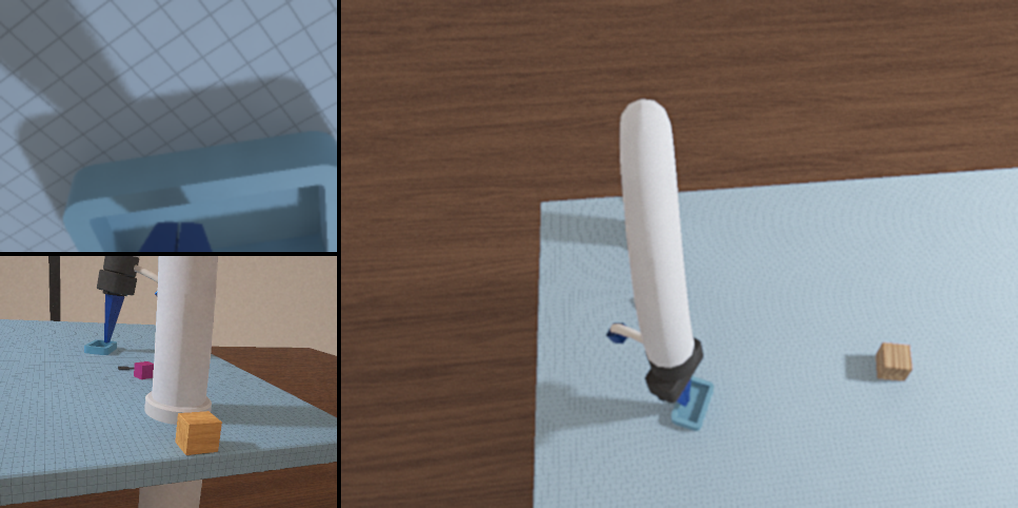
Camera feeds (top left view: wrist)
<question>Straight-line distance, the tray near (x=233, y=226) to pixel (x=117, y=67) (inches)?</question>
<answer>Roughly 2.9 in.</answer>
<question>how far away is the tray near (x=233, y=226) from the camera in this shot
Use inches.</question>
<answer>Roughly 7.2 in from the viewpoint.</answer>
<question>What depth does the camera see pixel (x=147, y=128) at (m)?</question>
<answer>Depth: 0.162 m.</answer>
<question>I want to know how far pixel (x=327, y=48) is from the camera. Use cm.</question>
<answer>Somewhere near 14.2 cm.</answer>
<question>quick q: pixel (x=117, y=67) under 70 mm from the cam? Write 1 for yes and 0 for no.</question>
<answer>0</answer>
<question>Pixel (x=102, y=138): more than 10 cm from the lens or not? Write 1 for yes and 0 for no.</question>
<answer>1</answer>
